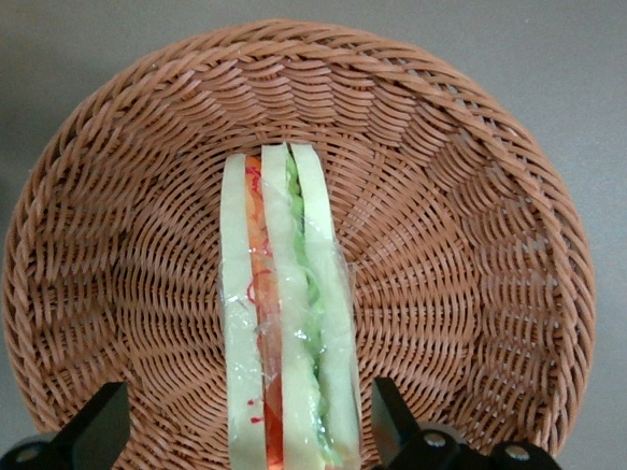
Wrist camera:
depth order the sandwich located at x=282, y=328 vs the reddish-brown wicker basket located at x=469, y=252 - farther: The reddish-brown wicker basket.
depth order the surface at x=267, y=203 vs the surface at x=100, y=369 - farther: The surface at x=100, y=369.
depth order the surface at x=150, y=58 vs the surface at x=524, y=378 - farther: The surface at x=524, y=378.
depth order the surface at x=295, y=264 vs the surface at x=268, y=96 - farther: The surface at x=268, y=96.
estimated depth of the surface at x=144, y=29: 23.8 centimetres.
line length the sandwich located at x=282, y=328 to the reddish-brown wicker basket located at x=469, y=252: 12.7 centimetres.
